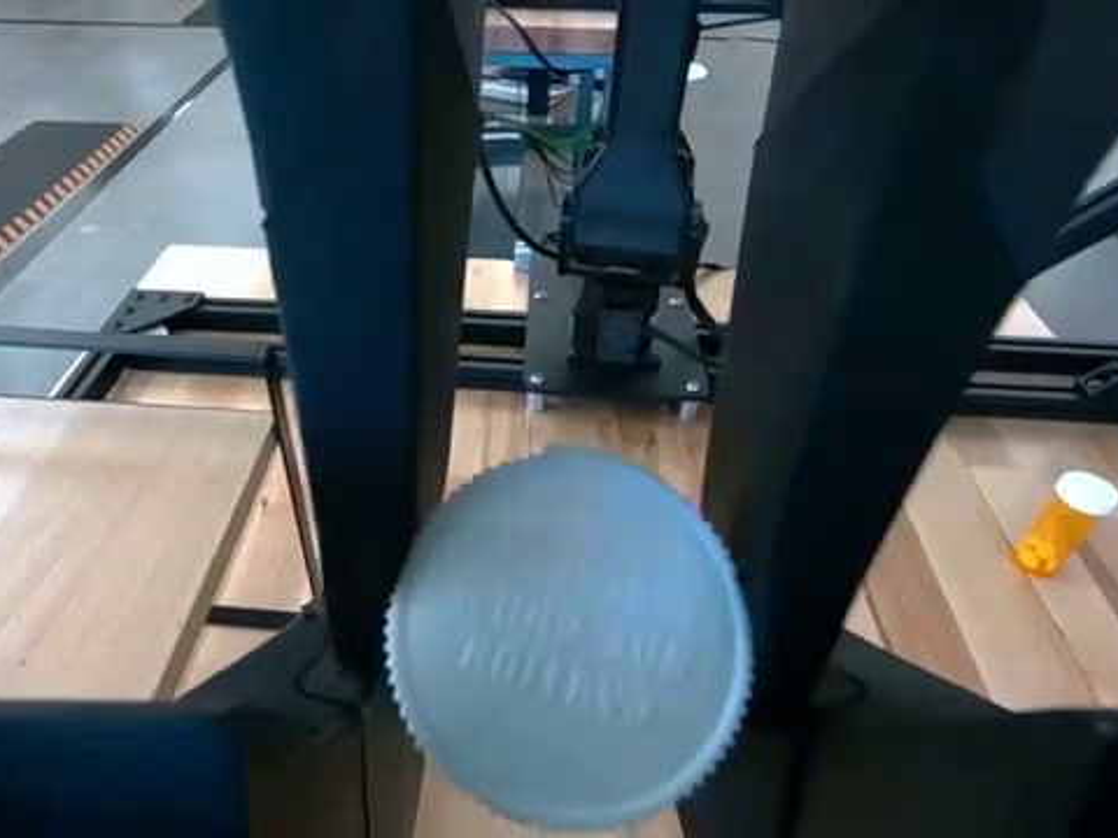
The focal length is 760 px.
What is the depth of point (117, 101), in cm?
333.4
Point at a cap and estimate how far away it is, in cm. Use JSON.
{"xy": [567, 641], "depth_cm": 5.8}
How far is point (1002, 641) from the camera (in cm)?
39.1
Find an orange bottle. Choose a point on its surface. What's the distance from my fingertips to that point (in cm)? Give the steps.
Where the fingertips would meet: at (547, 557), depth: about 11.0 cm
Orange bottle: at (1060, 524), depth: about 40.2 cm
Ahead = object depth - fingertip depth = 40.2 - 11.0 = 29.2 cm
Right of the fingertips: about 30.4 cm
Down from the fingertips: about 3.5 cm
Distance = sqrt(ahead^2 + right^2 + down^2) = sqrt(29.2^2 + 30.4^2 + 3.5^2) = 42.3 cm
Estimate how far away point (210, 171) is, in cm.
282.5
